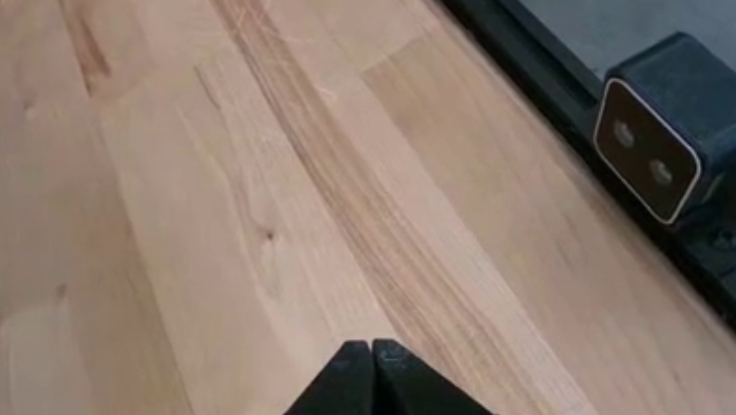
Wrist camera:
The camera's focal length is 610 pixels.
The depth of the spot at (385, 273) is 25.9 centimetres.
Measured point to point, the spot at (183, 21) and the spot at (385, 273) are 21.7 centimetres apart.
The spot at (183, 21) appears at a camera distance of 37.1 centimetres.
